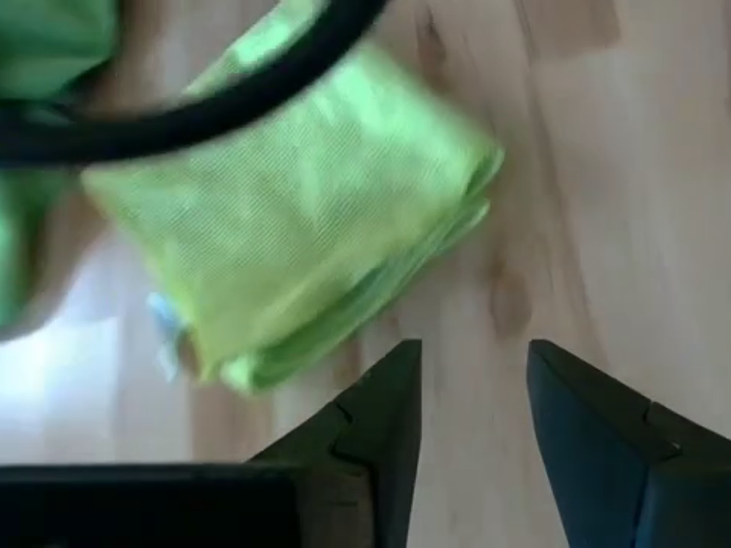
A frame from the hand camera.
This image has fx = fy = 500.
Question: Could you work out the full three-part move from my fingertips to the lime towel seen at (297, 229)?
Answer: Left 65 millimetres, then up 8 millimetres, then forward 89 millimetres.

